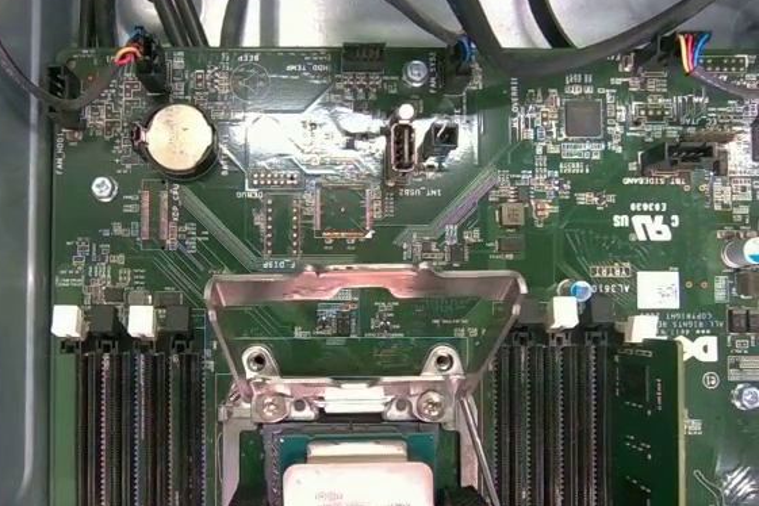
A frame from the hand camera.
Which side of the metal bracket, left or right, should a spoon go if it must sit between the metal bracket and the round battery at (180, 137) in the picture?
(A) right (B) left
B
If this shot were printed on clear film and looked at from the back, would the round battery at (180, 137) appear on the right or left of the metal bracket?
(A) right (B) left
A
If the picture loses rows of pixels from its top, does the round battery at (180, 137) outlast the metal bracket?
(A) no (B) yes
A
